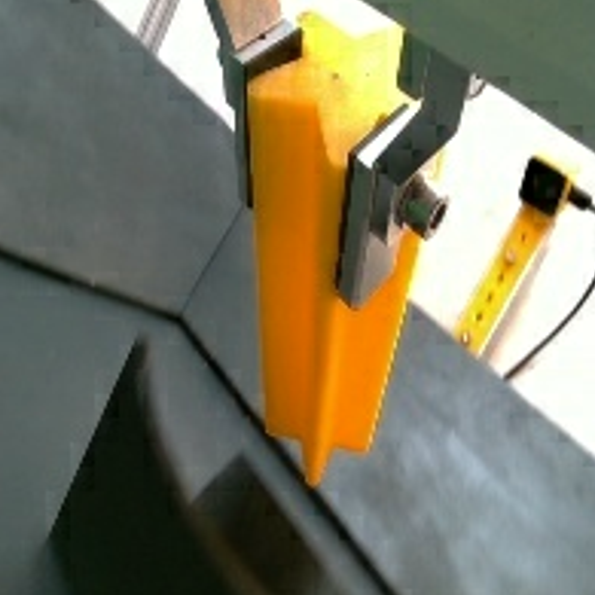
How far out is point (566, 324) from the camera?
51.0 cm

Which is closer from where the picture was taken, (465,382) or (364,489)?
(364,489)

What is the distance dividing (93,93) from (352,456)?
13.06 inches

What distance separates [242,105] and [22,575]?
0.489 feet

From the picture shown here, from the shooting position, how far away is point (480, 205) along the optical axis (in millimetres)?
596

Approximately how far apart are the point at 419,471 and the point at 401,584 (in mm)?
75

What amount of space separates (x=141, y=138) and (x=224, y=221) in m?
0.128

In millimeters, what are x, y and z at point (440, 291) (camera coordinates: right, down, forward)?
(178, -5, 603)

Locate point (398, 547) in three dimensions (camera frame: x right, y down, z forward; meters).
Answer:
(0.075, 0.141, 0.354)

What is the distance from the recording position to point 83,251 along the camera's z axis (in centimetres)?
39.8

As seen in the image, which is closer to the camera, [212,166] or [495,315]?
[495,315]

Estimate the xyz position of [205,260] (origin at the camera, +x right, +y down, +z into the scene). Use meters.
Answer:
(-0.103, -0.031, 0.534)

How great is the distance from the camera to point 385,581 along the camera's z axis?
0.341 metres

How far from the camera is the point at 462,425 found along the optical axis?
16.49 inches

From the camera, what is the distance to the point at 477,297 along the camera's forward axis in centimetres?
54.0

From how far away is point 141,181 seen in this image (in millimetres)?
465

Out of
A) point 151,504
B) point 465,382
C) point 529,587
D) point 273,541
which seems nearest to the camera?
point 151,504

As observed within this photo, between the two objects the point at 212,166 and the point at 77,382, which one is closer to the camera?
the point at 77,382

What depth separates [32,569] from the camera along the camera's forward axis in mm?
172

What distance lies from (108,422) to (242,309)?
315 mm

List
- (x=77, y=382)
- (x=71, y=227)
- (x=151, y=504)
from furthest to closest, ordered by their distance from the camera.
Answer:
(x=71, y=227) → (x=77, y=382) → (x=151, y=504)

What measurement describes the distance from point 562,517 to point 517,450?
5.1cm

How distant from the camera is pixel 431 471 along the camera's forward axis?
15.41 inches
